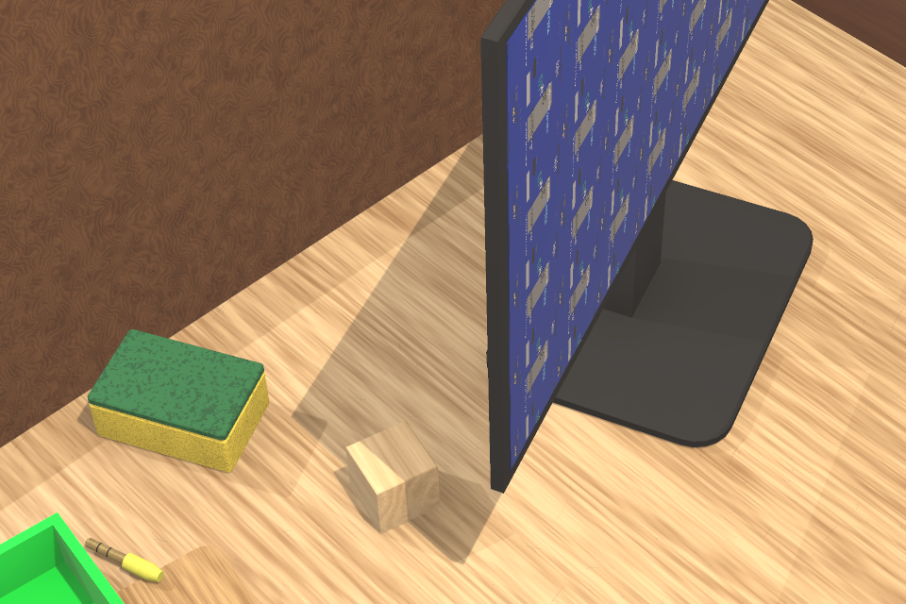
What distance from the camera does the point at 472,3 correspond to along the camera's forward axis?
5.686 ft

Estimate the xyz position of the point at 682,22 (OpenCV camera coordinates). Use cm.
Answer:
(13.5, -16.4, 109.0)

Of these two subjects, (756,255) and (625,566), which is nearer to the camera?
(625,566)

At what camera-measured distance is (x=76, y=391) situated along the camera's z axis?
164.2 cm

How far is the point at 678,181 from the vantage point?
1.336 metres

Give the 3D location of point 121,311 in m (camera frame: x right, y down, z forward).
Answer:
(-0.290, 0.009, 1.625)

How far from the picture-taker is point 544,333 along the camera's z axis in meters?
1.007

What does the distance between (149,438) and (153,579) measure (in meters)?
0.103

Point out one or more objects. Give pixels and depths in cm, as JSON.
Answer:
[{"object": "monitor", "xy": [597, 202], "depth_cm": 103.1}, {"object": "sponge", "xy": [179, 399], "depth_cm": 117.5}]

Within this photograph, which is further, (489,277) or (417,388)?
(417,388)

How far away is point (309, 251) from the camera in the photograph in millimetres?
1314

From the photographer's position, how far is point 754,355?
4.019 ft

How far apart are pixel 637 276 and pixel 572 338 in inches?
6.75

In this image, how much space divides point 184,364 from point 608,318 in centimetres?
28.4

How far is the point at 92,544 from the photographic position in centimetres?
113.9

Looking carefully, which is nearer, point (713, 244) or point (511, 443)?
point (511, 443)

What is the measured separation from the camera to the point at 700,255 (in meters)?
1.287

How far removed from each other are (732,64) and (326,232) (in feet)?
1.979
